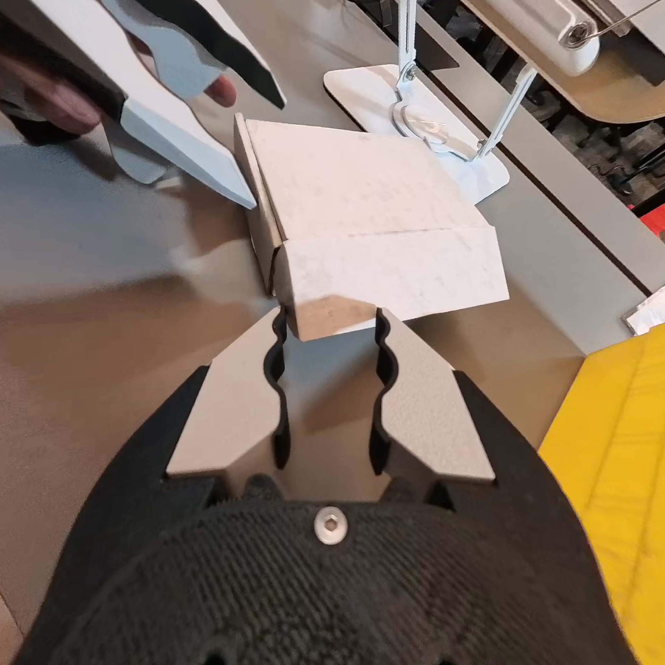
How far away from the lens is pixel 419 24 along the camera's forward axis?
473mm

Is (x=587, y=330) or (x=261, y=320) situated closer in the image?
(x=261, y=320)

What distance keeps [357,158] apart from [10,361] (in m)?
0.226

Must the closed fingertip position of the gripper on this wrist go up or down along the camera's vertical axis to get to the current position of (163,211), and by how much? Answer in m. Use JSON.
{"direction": "up", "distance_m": 0.070}

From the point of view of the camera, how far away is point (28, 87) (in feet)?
0.420

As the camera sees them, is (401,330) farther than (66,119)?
No

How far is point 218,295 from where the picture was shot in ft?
0.602

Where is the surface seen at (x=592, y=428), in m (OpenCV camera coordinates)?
(0.175, 0.065, 0.188)

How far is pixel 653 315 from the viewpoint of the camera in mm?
340

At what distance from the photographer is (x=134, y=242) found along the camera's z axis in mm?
179

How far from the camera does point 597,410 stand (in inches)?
7.81

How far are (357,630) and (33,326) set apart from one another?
0.197 metres

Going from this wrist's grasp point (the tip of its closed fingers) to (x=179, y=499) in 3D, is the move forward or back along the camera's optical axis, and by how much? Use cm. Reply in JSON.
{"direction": "back", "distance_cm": 9.6}

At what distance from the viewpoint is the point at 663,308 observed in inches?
13.86

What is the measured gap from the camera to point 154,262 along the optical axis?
0.587 feet

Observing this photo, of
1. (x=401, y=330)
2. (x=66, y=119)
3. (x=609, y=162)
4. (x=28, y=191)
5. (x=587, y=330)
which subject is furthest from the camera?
(x=609, y=162)

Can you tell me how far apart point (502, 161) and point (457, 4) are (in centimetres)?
204.6

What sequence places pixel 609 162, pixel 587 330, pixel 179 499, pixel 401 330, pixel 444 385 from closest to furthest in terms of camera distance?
pixel 179 499, pixel 444 385, pixel 401 330, pixel 587 330, pixel 609 162

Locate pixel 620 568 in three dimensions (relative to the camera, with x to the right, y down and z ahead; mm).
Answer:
(118, 97, 114)

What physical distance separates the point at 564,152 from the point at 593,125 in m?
3.265

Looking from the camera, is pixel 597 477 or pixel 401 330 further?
pixel 597 477

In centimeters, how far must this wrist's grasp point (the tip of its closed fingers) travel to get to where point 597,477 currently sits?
17.6

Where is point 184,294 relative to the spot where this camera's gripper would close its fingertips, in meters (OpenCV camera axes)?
(-0.094, -0.010, 0.024)

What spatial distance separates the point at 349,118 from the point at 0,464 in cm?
38.3

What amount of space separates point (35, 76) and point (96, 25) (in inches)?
1.51

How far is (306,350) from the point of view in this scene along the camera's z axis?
0.188 metres

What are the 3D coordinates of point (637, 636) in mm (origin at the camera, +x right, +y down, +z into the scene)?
(105, 104, 96)
